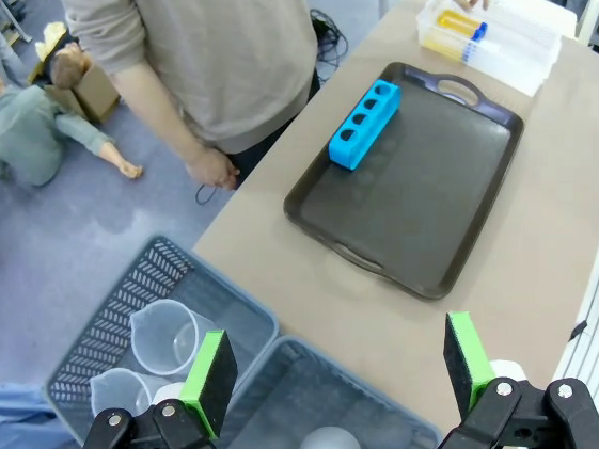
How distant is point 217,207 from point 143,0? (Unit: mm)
Estimated: 1301 millimetres.
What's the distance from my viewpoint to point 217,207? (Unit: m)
Its depth is about 1.744 metres.
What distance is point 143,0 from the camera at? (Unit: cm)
The camera is 47.7 centimetres from point 143,0.
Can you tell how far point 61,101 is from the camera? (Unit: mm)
1833 millimetres, roughly.
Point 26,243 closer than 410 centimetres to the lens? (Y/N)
Y
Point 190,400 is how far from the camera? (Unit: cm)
It's 10.8 centimetres away.
